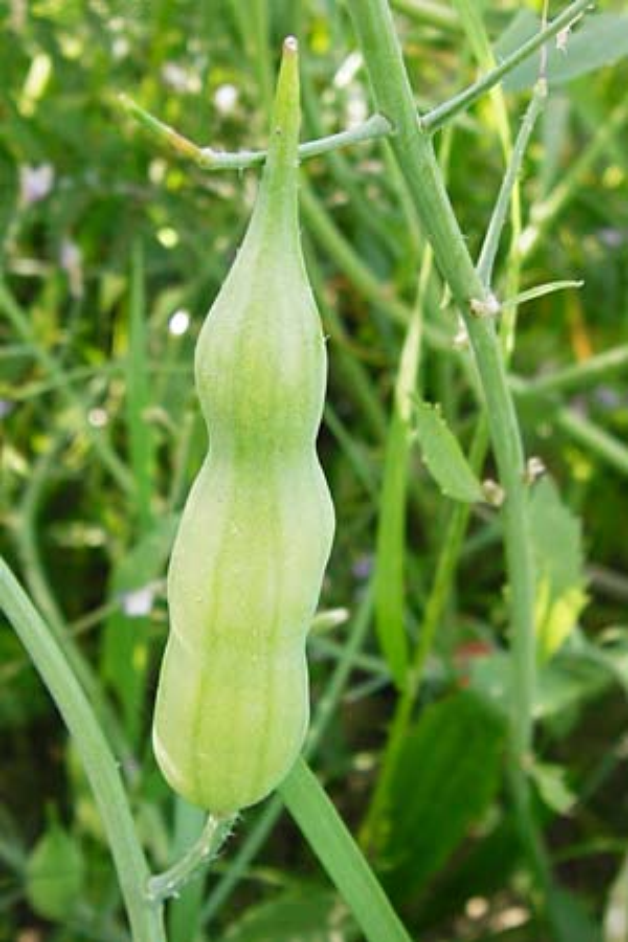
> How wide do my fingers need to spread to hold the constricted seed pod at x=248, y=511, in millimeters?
10 mm
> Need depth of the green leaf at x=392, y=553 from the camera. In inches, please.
Looks like 9.9 in.
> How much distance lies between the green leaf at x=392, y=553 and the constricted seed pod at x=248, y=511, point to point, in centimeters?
Estimated: 6.1 cm.
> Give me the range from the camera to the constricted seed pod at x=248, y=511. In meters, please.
It's 0.192 m away.
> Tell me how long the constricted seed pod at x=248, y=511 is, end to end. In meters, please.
About 0.056 m, I think.
